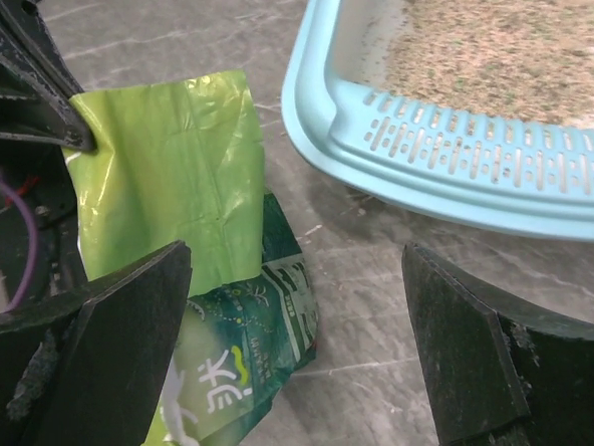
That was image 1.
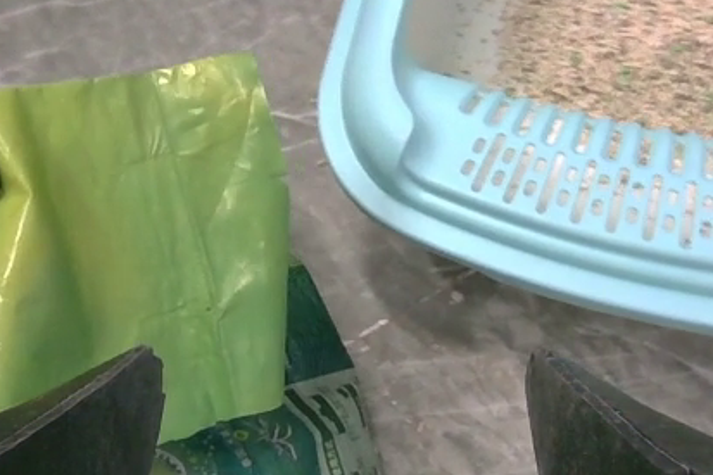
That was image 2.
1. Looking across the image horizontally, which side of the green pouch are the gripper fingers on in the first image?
right
